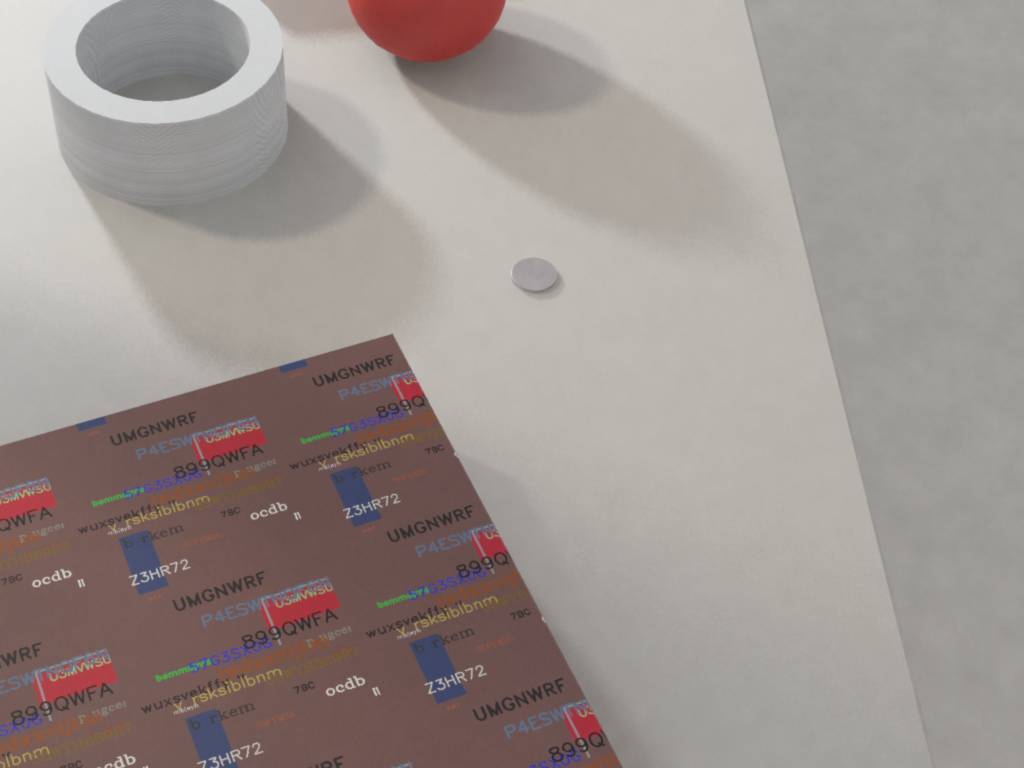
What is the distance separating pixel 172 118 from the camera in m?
0.79

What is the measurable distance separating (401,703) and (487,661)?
3.2cm

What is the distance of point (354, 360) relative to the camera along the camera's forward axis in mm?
695

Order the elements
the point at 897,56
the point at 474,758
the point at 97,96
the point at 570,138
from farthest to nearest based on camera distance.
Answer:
1. the point at 897,56
2. the point at 570,138
3. the point at 97,96
4. the point at 474,758

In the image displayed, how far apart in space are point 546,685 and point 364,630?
63 mm

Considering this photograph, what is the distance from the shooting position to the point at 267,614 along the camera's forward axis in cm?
61.9

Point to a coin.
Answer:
(534, 275)

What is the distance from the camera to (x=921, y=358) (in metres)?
1.91

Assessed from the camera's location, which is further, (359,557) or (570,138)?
(570,138)

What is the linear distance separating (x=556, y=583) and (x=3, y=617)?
0.664 feet

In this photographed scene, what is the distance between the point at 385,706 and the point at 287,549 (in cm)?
7.1

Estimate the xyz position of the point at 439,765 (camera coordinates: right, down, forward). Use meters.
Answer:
(-0.023, 0.120, 0.585)

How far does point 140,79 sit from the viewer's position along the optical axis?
34.49 inches

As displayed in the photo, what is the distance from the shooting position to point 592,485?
730 mm

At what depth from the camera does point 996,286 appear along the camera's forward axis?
6.510 feet

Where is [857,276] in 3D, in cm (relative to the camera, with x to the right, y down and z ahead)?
(36.7, -11.4, 198.5)

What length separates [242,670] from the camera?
605mm

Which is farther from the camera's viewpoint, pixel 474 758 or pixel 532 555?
pixel 532 555
